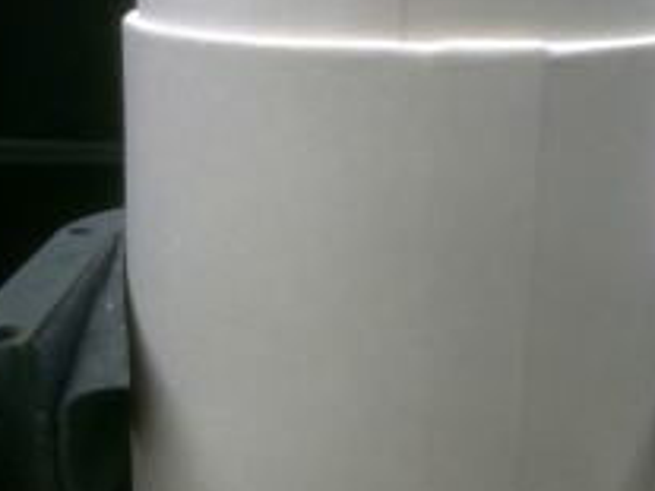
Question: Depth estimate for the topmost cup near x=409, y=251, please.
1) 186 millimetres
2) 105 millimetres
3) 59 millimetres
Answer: 3

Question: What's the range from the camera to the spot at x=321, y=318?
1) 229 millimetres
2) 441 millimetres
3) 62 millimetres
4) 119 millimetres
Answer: 3

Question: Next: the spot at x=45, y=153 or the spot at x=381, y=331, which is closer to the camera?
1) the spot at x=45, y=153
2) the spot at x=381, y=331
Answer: 2

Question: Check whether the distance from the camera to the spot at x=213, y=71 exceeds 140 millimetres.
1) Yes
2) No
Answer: 2

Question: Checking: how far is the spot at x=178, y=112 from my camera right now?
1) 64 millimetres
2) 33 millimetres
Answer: 1

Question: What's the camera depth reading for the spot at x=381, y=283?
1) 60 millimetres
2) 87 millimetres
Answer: 1

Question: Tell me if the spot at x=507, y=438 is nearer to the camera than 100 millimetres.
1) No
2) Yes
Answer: 2

